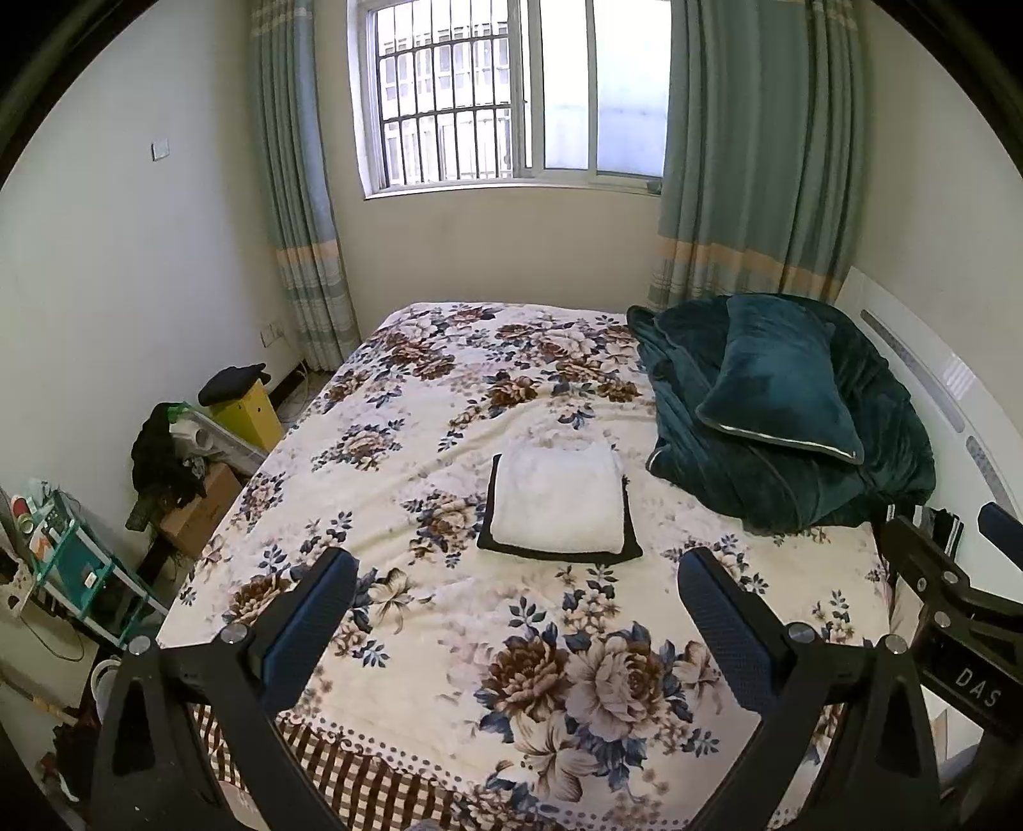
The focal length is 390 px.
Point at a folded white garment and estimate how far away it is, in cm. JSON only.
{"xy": [558, 498], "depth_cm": 73.6}
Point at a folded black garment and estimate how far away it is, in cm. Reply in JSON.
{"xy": [630, 543], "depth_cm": 73.7}
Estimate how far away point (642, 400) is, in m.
1.050
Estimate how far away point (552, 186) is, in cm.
137.9
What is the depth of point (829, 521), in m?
0.711
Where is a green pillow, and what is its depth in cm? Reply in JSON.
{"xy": [777, 383], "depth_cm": 72.5}
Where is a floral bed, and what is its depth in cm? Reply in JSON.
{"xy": [447, 409], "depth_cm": 105.4}
